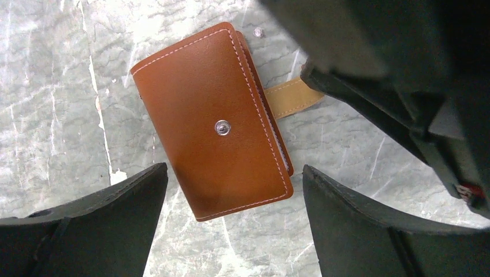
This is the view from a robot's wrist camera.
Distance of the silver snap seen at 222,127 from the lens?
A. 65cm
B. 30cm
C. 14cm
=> C.
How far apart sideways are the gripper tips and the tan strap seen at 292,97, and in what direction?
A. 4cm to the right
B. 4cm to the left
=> A.
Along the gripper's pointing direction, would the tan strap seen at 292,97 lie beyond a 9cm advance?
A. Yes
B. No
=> B.
